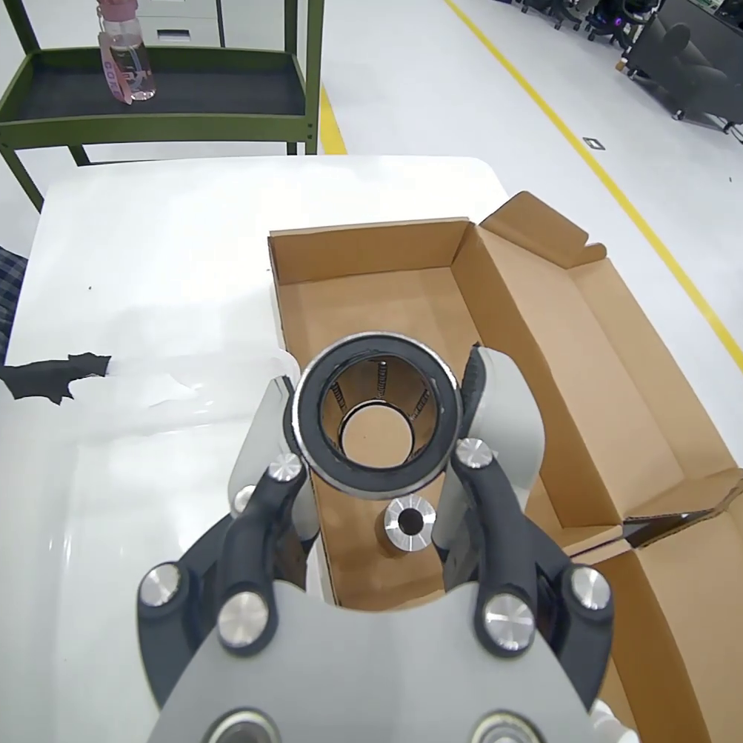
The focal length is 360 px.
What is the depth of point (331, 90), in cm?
173.6
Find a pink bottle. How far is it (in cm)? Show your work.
Position in the image: (125, 61)
Opposite edges: (102, 54), (144, 45)
Apparent size = √((144 - 102)² + (54 - 45)²) = 43 px
Physical size ≈ 9.3 cm
Depth = focal length × physical size / apparent size = 360 × 9.3 / 43 = 77.9 cm
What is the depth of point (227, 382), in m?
0.252
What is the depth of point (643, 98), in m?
2.518
